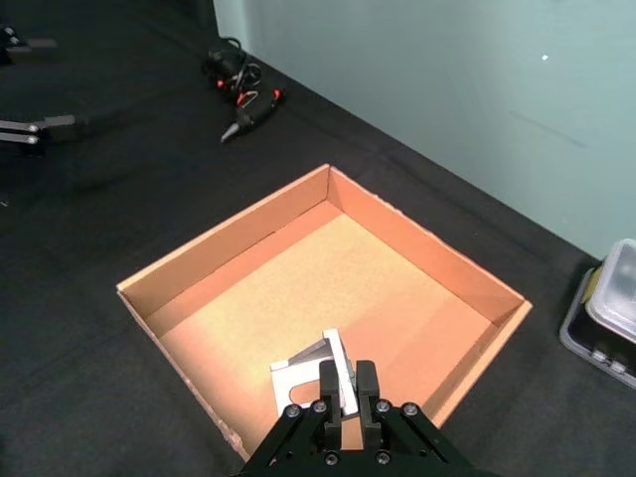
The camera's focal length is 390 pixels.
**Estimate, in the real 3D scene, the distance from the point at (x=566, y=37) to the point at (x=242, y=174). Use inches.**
That's roughly 18.2 in.

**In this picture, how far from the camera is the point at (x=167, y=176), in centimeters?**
About 39.0 cm.

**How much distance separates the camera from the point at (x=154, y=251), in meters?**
About 0.328 m from the camera.

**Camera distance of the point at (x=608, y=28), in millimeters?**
474 mm from the camera.

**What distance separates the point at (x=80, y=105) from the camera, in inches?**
That's 18.2 in.

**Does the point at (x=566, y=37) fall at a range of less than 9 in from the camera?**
No

